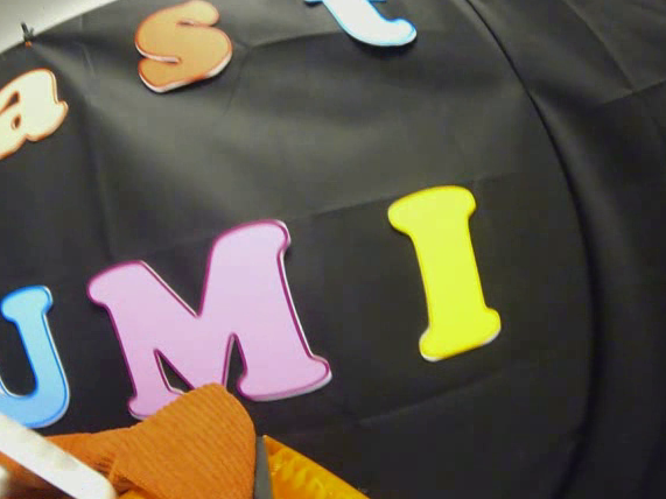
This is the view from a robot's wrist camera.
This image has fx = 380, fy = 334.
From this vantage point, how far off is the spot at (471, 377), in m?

0.554 metres

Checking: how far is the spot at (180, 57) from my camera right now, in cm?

58.0 centimetres

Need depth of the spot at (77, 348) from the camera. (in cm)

49.7 centimetres

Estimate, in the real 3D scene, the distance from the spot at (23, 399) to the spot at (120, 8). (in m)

0.997 metres

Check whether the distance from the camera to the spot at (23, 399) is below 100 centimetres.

yes

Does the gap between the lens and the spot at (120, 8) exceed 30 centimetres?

yes

